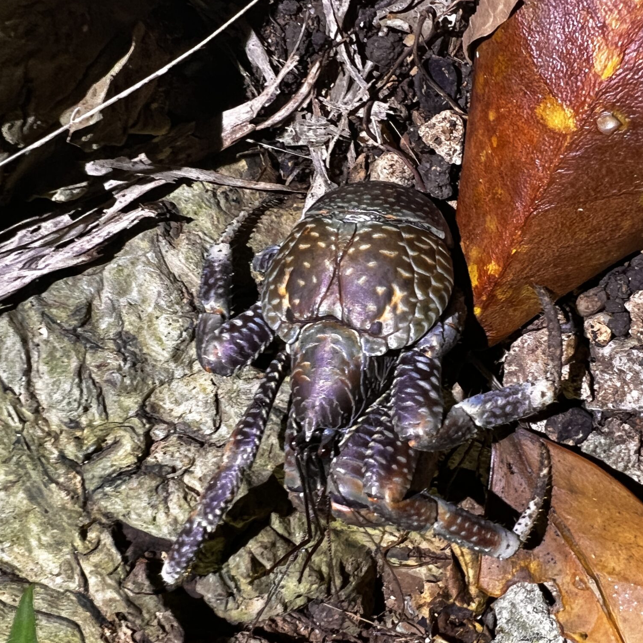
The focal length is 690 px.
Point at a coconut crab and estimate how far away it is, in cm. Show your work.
Pixel: (355, 368)
Edges: (329, 191), (375, 522)
Span in the image = √((375 − 329)² + (522 − 191)²) = 334 px
Real span ≈ 11.2 cm
Distance = focal length × real span ÷ span in the image = 690 × 11.2 ÷ 334 = 23.1 cm
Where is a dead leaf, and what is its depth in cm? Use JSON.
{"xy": [619, 565], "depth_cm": 23.4}
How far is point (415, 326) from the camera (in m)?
0.229
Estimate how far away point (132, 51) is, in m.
0.210
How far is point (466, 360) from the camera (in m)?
0.256
